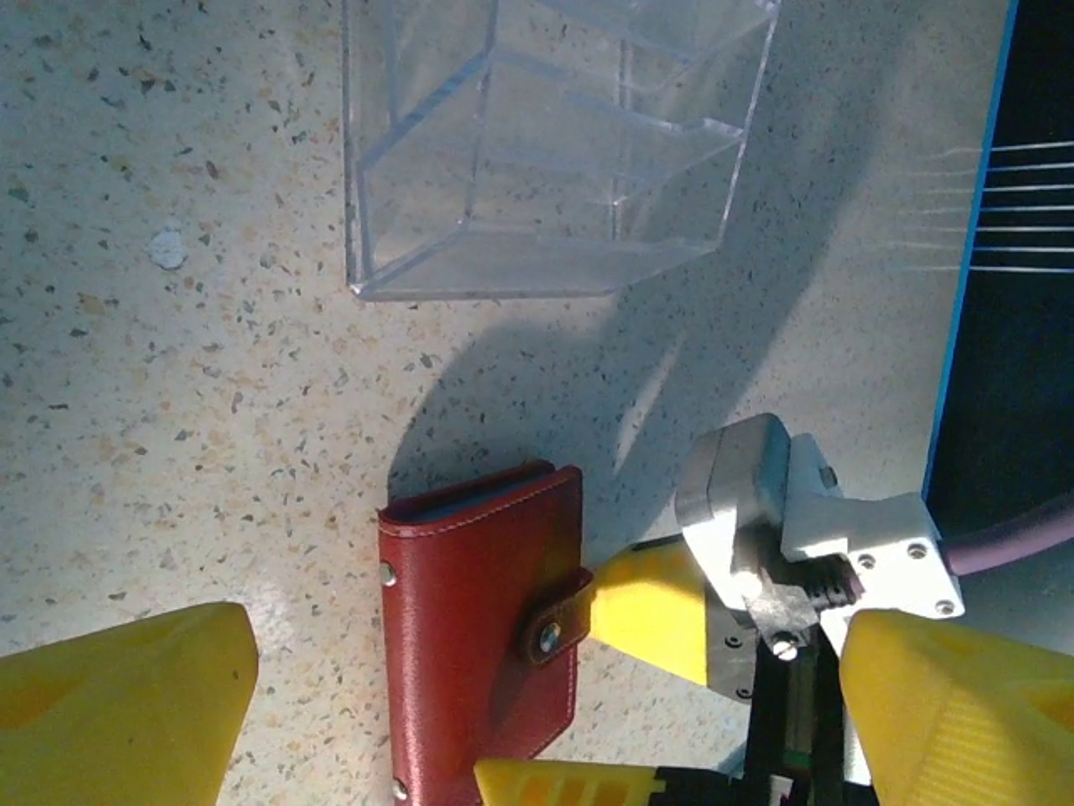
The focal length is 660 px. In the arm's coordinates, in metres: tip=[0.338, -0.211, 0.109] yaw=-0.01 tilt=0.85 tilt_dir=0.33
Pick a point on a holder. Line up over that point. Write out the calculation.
Holder: pixel (462, 638)
Where the gripper would land: (255, 481)
Gap right in the picture ~ 0.047 m
Gap up in the picture ~ -0.055 m
Picture right, in the arm's axes = (cos(yaw), sin(yaw)) = (cos(-0.01), sin(-0.01)) = (1.000, -0.010)
Picture up, in the arm's axes = (-sin(yaw), cos(yaw)) = (0.010, 1.000)
Move = gap right * picture right + gap up * picture up = 0.047 * (1.000, -0.010) + (-0.055) * (0.010, 1.000) = (0.046, -0.055) m
Target = tip + move = (0.338, -0.211) + (0.046, -0.055) = (0.384, -0.266) m
Length of the move = sqrt(0.046**2 + (-0.055)**2) = 0.072 m
Lined up already (within 0.02 m)? 0.072 >= 0.02, so no
